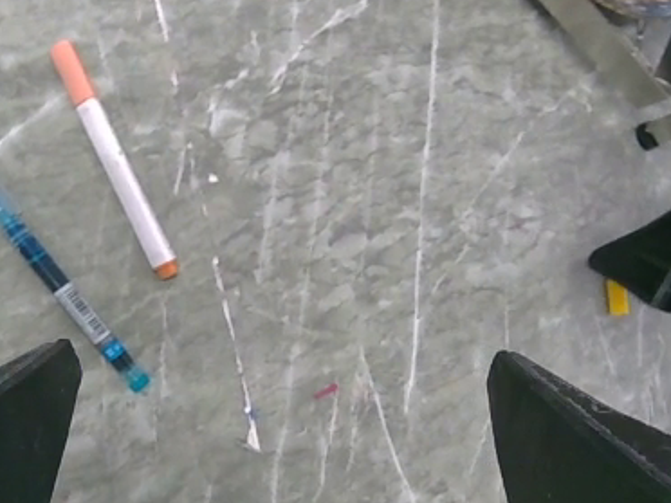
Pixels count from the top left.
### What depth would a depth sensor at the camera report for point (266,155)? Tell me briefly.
Maybe 39.5 cm.

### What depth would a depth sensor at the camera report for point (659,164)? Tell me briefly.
Maybe 59.9 cm.

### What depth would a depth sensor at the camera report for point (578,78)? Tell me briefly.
Maybe 56.0 cm.

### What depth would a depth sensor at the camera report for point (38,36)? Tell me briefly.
Maybe 33.9 cm.

